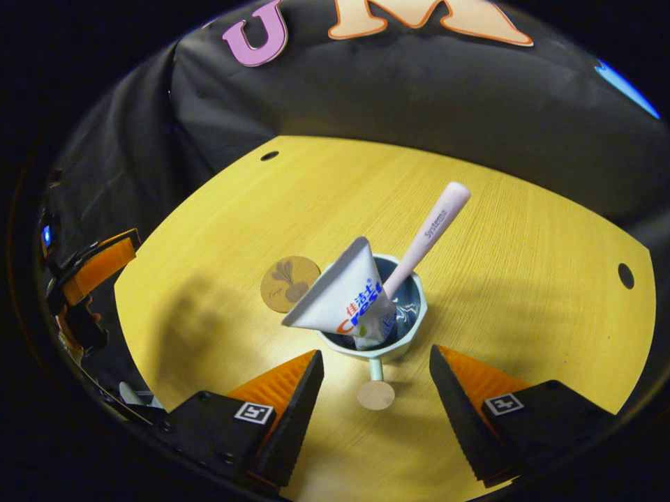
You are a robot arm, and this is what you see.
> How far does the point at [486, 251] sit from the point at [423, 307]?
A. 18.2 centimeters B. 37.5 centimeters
A
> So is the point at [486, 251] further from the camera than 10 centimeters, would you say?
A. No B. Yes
B
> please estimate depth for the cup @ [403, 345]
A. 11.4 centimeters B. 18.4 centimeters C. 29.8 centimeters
A
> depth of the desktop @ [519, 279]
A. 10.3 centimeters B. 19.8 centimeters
B
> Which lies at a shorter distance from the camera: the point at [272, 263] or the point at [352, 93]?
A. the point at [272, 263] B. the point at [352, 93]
A
